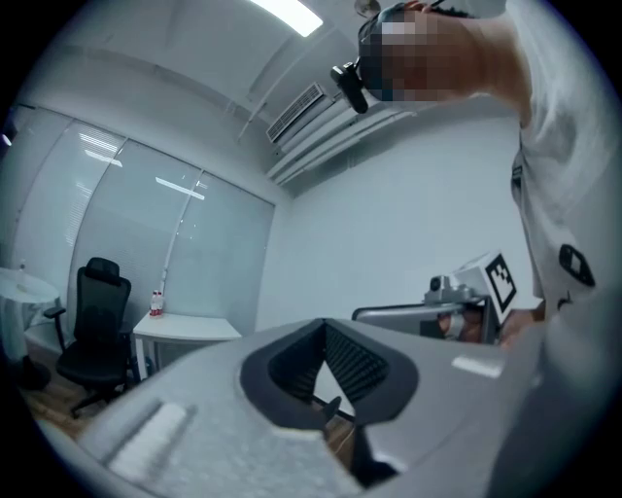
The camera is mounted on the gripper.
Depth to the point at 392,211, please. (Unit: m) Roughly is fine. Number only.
1.1
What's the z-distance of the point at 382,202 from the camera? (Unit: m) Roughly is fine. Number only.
1.1
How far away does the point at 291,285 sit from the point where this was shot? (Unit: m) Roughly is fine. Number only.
1.6
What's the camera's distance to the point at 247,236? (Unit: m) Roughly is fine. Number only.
1.6
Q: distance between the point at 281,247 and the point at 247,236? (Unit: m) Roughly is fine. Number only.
0.5
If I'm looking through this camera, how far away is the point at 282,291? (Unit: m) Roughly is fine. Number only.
1.7
